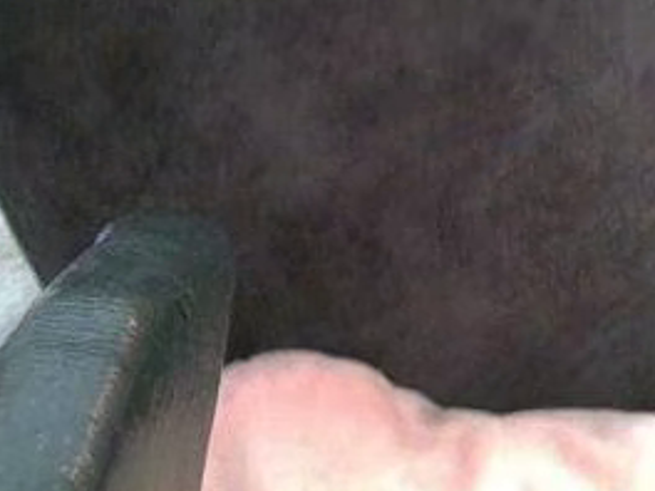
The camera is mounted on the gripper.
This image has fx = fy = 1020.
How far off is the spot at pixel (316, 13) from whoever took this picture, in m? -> 0.241 meters
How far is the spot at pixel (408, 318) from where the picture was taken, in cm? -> 31.6 centimeters
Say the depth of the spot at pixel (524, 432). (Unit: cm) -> 30.7 centimeters
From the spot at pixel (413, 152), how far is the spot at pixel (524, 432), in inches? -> 3.8 inches
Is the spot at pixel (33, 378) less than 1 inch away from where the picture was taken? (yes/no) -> No
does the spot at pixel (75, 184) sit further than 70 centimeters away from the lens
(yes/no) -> No
